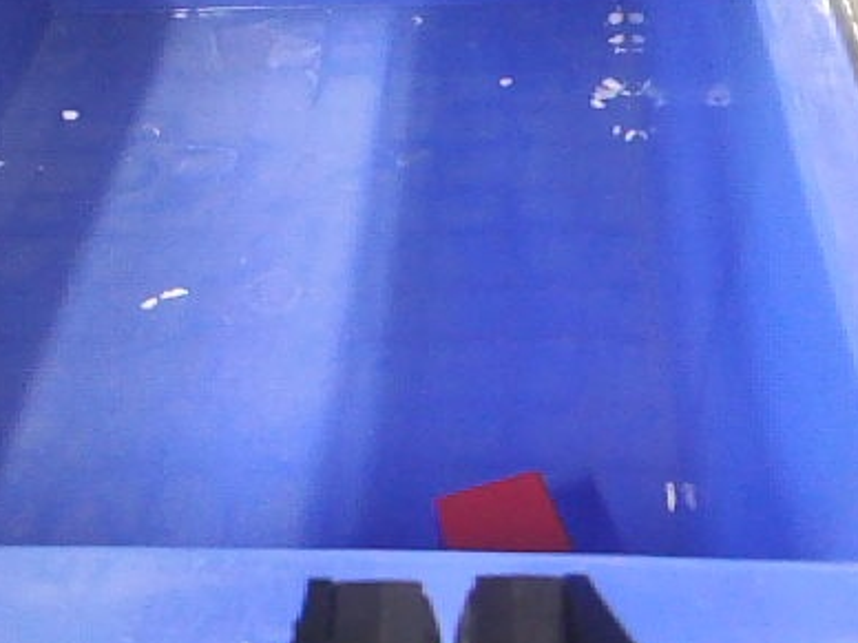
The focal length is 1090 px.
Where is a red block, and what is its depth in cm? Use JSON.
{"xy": [498, 515], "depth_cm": 34.0}
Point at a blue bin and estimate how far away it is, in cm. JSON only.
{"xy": [213, 215], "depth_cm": 48.4}
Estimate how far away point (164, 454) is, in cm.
39.8
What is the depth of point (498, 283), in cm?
44.7
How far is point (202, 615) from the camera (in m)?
0.169
